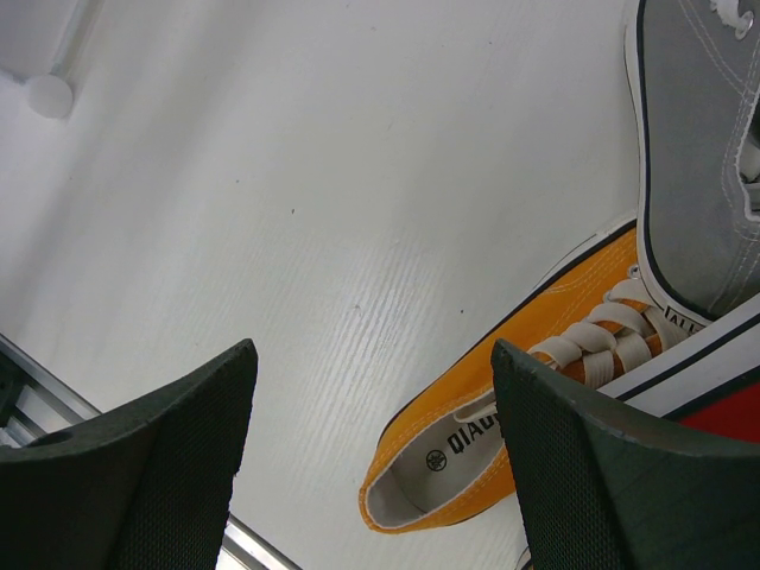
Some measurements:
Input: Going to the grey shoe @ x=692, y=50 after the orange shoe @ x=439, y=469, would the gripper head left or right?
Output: right
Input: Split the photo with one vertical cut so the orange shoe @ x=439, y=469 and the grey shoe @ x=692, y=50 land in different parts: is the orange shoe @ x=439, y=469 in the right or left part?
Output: left
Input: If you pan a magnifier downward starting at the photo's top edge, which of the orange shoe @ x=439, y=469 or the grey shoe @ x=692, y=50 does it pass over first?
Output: the grey shoe
